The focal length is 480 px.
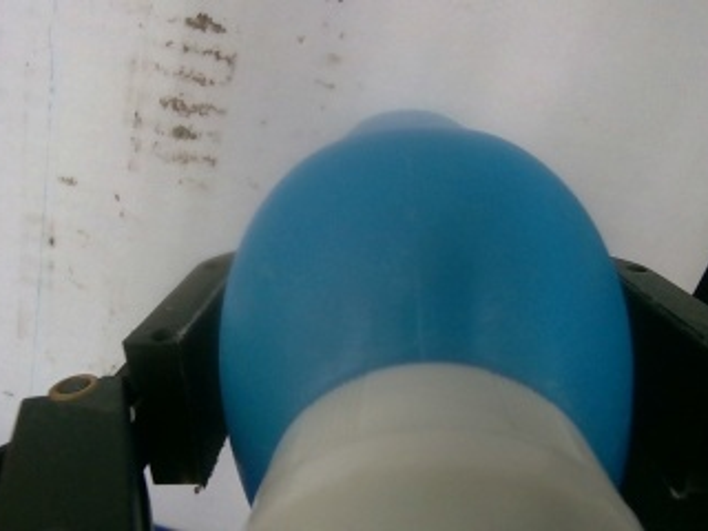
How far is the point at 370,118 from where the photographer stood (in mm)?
202

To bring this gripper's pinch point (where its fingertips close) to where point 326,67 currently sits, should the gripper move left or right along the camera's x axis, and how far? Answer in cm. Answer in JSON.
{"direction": "left", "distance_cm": 2.5}

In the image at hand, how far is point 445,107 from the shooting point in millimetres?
199

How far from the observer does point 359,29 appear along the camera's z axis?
0.634ft

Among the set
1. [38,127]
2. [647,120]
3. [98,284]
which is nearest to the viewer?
[647,120]

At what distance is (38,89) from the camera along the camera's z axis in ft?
0.694

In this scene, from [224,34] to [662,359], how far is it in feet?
0.634

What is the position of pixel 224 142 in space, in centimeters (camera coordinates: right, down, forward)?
(-5.6, -5.4, 21.1)

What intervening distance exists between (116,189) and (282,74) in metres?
0.093

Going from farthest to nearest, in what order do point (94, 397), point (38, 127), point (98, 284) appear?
point (98, 284) > point (38, 127) > point (94, 397)

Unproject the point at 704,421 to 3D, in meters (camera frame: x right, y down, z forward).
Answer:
(0.055, 0.025, 0.073)

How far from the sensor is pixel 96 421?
0.066m

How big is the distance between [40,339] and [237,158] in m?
0.143

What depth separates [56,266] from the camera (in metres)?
0.236

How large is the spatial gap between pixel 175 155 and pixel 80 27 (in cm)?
6.3

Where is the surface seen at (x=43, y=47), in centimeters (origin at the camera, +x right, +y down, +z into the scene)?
(-13.1, -9.2, 20.6)

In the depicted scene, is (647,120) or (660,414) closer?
(660,414)

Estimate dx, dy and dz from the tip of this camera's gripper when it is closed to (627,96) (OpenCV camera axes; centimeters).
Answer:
(9.8, -7.7, 7.8)

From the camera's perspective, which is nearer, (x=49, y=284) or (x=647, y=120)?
(x=647, y=120)

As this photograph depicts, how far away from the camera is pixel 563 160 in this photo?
201 millimetres

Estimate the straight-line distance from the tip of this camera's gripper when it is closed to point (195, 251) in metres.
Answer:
0.144

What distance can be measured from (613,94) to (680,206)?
58mm

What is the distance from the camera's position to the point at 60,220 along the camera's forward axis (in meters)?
0.229

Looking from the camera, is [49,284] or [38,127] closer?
[38,127]

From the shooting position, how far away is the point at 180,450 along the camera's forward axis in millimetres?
81

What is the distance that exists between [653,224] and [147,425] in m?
0.212

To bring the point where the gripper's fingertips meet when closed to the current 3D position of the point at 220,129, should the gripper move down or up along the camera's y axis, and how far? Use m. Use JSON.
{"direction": "up", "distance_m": 0.066}
